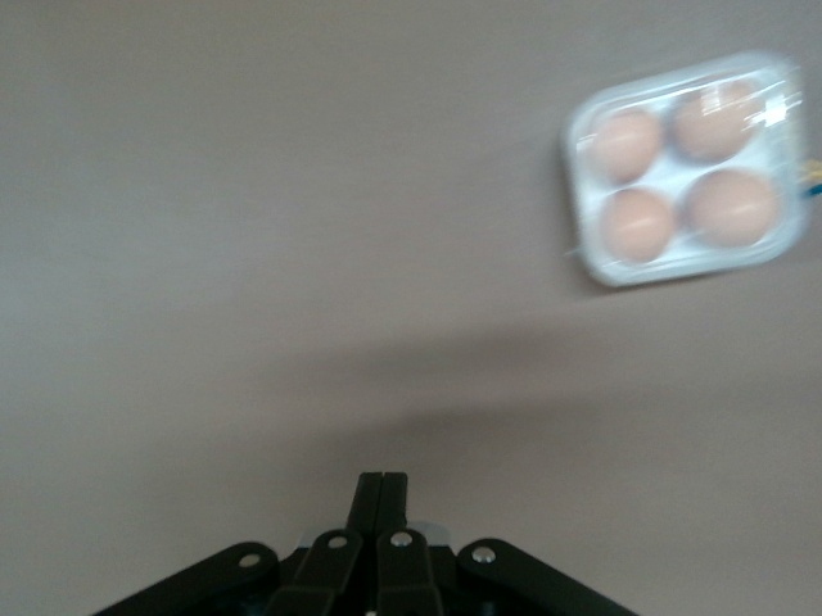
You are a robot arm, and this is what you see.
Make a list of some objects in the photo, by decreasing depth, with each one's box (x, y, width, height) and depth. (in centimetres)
1. clear plastic egg carton: [565, 53, 240, 233]; 24.6 cm
2. brown egg: [601, 189, 75, 74]; 24.6 cm
3. brown egg: [590, 109, 73, 75]; 24.2 cm
4. brown egg: [686, 169, 95, 79]; 23.3 cm
5. brown egg: [673, 81, 90, 81]; 22.9 cm

